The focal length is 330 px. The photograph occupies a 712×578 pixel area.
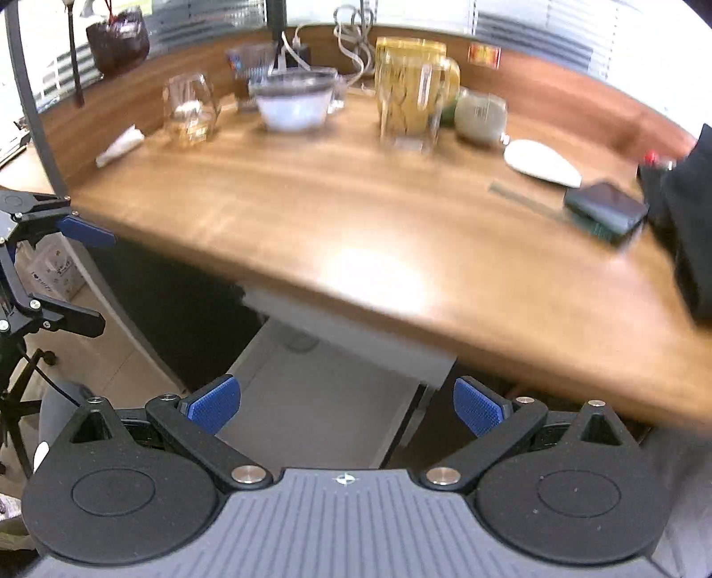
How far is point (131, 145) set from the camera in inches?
15.75

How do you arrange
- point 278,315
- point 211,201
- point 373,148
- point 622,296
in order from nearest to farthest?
1. point 622,296
2. point 211,201
3. point 373,148
4. point 278,315

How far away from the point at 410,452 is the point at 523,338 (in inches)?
28.93

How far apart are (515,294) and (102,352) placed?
1370 millimetres

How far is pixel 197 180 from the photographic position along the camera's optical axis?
13.34 inches

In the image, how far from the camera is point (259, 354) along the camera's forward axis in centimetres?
65.2

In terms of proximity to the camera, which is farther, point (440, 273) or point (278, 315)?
point (278, 315)

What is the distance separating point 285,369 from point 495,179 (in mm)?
534

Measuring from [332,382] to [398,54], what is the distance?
0.579 meters

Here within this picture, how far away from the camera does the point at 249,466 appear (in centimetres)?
6.1

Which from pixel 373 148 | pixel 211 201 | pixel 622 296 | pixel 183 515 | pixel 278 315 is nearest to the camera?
pixel 183 515

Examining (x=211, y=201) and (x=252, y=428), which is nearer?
(x=211, y=201)

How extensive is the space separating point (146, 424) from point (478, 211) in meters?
0.308

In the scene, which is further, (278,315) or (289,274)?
(278,315)

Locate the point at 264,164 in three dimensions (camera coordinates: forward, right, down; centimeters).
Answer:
(35.6, -9.6, -15.9)

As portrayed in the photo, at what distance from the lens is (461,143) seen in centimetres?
39.7

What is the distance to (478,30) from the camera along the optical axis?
1.454ft

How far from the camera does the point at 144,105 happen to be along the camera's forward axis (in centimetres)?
39.4

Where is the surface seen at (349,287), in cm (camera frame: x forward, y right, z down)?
(23.3, 0.2, -0.9)

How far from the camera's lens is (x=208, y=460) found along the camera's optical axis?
61mm

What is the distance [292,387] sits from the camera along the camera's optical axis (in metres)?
0.652

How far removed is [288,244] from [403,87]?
9.37 inches

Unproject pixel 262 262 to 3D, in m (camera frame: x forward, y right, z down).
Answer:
(0.251, -0.066, -0.030)
